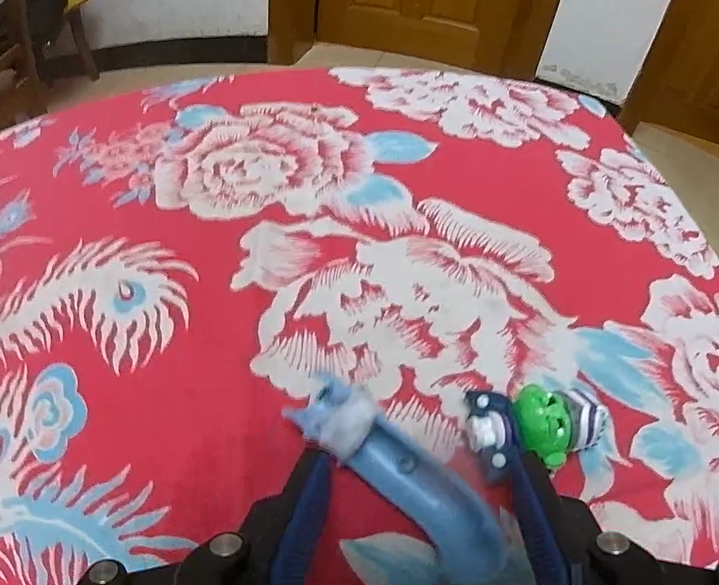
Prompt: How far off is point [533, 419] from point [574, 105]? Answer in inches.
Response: 11.2 in

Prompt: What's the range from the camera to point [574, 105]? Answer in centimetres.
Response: 29.7 cm

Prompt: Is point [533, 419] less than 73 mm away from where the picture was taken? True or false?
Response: false

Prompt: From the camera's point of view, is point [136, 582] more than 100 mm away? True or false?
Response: false

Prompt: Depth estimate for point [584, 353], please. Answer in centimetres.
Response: 15.3 cm

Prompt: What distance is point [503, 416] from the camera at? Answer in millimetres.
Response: 123 mm

